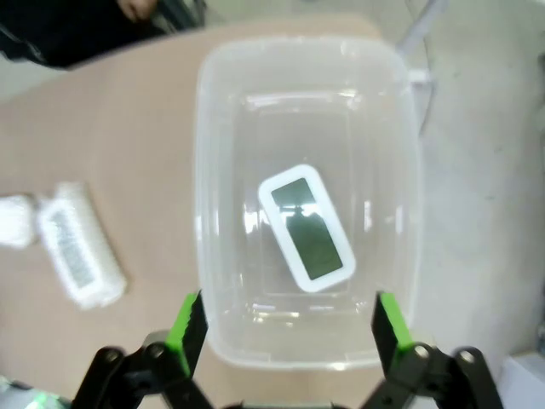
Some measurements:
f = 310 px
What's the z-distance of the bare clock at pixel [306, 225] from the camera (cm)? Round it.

33 cm

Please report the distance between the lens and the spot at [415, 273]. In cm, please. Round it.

28 cm

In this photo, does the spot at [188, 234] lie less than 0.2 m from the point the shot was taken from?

no

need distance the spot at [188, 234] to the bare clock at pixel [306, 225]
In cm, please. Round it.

16 cm

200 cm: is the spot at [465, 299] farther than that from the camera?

no

